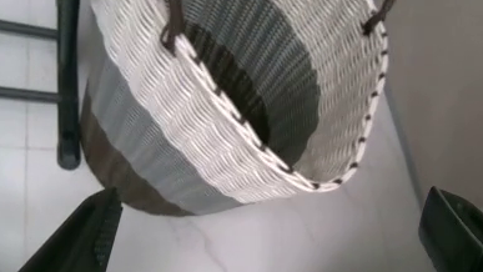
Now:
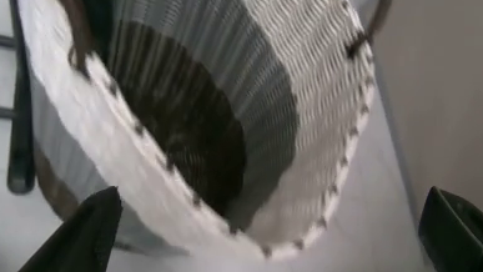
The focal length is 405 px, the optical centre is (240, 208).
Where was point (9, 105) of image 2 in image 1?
[54, 90]
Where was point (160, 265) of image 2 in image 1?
[193, 227]
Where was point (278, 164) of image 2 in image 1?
[303, 130]
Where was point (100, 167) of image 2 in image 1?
[167, 131]
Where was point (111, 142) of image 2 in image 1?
[186, 106]
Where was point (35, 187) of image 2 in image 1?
[82, 164]
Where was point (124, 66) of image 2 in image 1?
hidden
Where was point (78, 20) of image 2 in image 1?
[172, 7]
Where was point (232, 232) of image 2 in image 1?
[290, 172]
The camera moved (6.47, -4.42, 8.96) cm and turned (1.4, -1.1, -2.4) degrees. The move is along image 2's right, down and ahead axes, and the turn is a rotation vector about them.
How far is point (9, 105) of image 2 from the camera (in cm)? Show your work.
In image 1: (54, 90)
Lens distortion: small
With the camera's turn undone = (54, 90) rotated by (-1.4, 1.1, 2.4) degrees = (69, 94)
Parallax in x = 69 - 9 = 60 px
Pixels from centre = 69 - 240 = -171 px
Depth = (focal length * move right - pixels from centre * move ahead) / parallax = (405 * 6.47 - (-171) * 8.96) / 60 = (2620.35 - (-1532.16)) / 60 = 4152.51 / 60 = 69.2 cm
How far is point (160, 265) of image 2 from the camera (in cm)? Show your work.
In image 1: (193, 227)
Lens distortion: small
With the camera's turn undone = (193, 227) rotated by (-1.4, 1.1, 2.4) degrees = (200, 235)
Parallax in x = 200 - 160 = 40 px
Pixels from centre = 200 - 240 = -40 px
Depth = (focal length * move right - pixels from centre * move ahead) / parallax = (405 * 6.47 - (-40) * 8.96) / 40 = (2620.35 - (-358.4)) / 40 = 2978.75 / 40 = 74.5 cm
